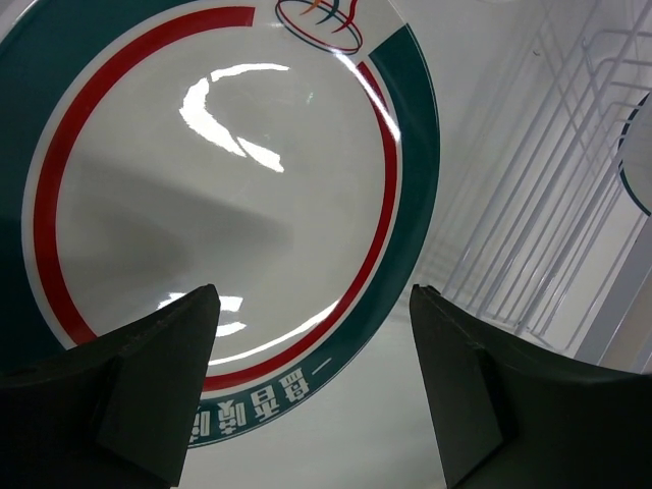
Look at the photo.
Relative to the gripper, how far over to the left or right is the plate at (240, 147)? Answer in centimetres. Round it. Looks like 3 centimetres to the left.
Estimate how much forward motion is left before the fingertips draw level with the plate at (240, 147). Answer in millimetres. About 48 millimetres, forward only.
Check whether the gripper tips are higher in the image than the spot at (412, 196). No.
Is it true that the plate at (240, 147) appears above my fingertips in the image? Yes.
